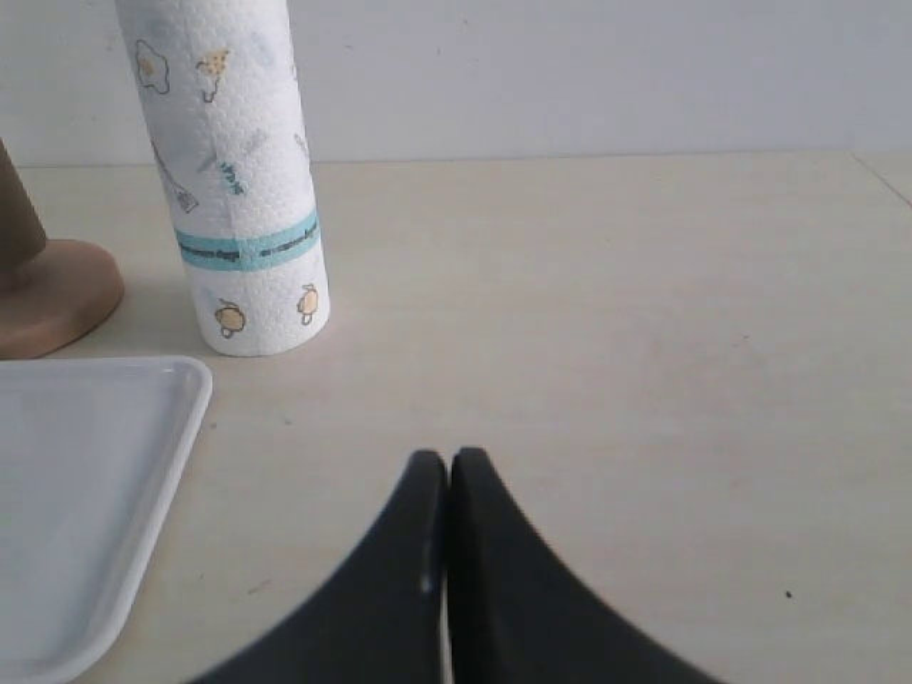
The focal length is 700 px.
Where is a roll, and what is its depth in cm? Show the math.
Pixel: (210, 60)
Edge pixels: (162, 182), (310, 159)
Apparent size = √((310 - 162)² + (182 - 159)²) = 150 px
True size ≈ 7.8 cm
Distance = focal length · true size / apparent size = 700 · 7.8 / 150 = 36.4 cm
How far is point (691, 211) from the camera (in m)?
0.566
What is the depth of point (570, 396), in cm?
39.3
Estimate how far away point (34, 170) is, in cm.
66.5
